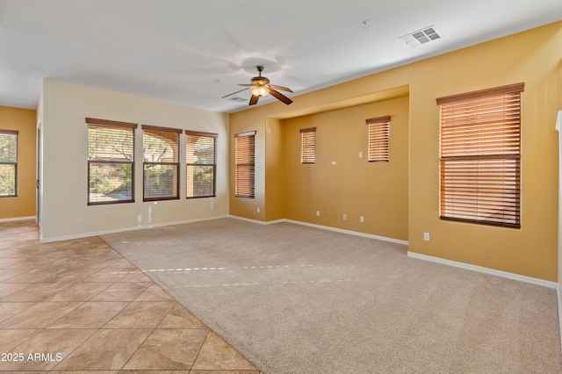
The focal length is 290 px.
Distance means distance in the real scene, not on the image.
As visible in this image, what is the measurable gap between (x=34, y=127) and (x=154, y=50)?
5764 mm

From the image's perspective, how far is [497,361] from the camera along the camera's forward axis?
1967 mm

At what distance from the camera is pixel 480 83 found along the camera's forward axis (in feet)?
12.3

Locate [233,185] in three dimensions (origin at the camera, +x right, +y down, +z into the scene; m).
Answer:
(-1.35, -0.04, 8.09)

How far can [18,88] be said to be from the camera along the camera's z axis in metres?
5.65

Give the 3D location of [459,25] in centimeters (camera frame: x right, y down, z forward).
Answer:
(207, -187, 331)

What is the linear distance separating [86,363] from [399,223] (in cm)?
489

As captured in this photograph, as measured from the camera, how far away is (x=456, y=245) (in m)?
3.96

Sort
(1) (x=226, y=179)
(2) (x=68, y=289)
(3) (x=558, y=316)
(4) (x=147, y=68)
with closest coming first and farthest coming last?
1. (3) (x=558, y=316)
2. (2) (x=68, y=289)
3. (4) (x=147, y=68)
4. (1) (x=226, y=179)

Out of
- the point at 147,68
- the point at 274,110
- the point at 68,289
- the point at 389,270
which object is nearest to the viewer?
the point at 68,289

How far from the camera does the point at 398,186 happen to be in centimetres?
535

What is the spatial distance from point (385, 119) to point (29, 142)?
28.3 ft

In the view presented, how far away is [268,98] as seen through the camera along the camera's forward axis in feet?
21.5

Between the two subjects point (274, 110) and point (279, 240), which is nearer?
point (279, 240)

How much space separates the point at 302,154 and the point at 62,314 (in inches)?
216

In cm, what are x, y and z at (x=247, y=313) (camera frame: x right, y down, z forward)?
(-31, 117, 263)

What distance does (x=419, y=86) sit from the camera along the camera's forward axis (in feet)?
14.1

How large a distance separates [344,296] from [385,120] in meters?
3.69

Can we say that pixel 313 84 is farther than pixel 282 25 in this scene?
Yes

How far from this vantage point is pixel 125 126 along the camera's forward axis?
6.18 meters

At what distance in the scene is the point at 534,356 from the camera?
6.62 feet

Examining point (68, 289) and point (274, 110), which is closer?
point (68, 289)

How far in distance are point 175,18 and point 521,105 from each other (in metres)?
4.18
